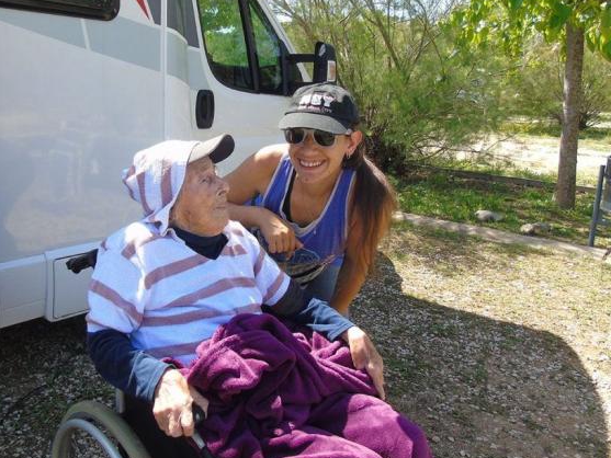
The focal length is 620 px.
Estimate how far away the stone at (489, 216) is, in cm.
707.0
